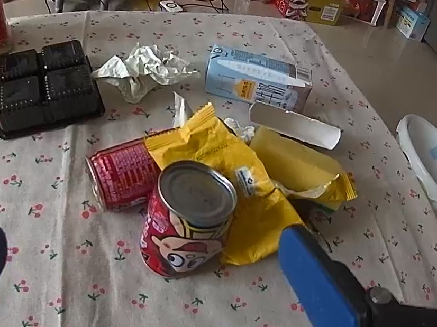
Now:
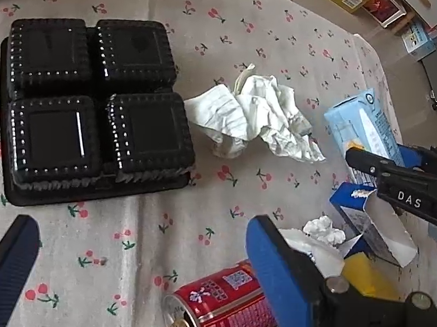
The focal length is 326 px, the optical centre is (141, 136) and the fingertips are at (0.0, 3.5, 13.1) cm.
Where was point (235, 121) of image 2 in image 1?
[119, 68]
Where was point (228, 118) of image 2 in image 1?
[115, 68]
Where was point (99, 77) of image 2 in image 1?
[41, 69]
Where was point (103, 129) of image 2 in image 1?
[42, 87]
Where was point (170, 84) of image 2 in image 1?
[81, 63]
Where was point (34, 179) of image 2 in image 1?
[6, 111]
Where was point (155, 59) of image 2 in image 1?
[71, 54]
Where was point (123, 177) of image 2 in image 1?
[53, 105]
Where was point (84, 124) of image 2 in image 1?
[32, 86]
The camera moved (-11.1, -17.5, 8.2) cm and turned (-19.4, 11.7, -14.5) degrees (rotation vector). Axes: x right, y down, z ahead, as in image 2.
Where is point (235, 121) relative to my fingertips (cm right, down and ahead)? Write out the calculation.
Match in image 1: (119, 68)
Lens distortion: small
With the camera's turn undone = (119, 68) rotated by (19.4, -11.7, 14.5) degrees = (79, -79)
Shift in y = -79 - 121 = -200 px
Pixels from centre = -79 - 136 = -215 px
Depth = (focal length × move down - pixels from centre × move ahead) / shift = (326 × (-17.5) - (-215) × 8.2) / (-200) = (-5705 - (-1763)) / (-200) = -3942 / (-200) = 19.7 cm
Right of the camera = (x - centre x) × depth / focal length = (235 - 141) × 19.7 / 326 = 5.7 cm
Down from the camera = (y - centre y) × depth / focal length = (121 - 136) × 19.7 / 326 = -0.9 cm
From the fingertips = (right, down, depth) - fingertips = (5.7, -0.9, 19.7) - (0.0, 3.5, 13.1) = (5.7, -4.4, 6.6) cm
Between the fingers? no
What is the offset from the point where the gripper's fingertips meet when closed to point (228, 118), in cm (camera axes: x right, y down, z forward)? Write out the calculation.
Match in image 1: (115, 68)
Lens distortion: small
With the camera's turn undone = (115, 68) rotated by (19.4, -11.7, 14.5) degrees = (74, -80)
Shift in y = -80 - 118 = -198 px
Pixels from centre = -80 - 136 = -216 px
Depth = (focal length × move down - pixels from centre × move ahead) / shift = (326 × (-17.5) - (-216) × 8.2) / (-198) = (-5705 - (-1771.2)) / (-198) = -3933.8 / (-198) = 19.9 cm
Right of the camera = (x - centre x) × depth / focal length = (228 - 141) × 19.9 / 326 = 5.3 cm
Down from the camera = (y - centre y) × depth / focal length = (118 - 136) × 19.9 / 326 = -1.1 cm
From the fingertips = (right, down, depth) - fingertips = (5.3, -1.1, 19.9) - (0.0, 3.5, 13.1) = (5.3, -4.6, 6.8) cm
Between the fingers? no
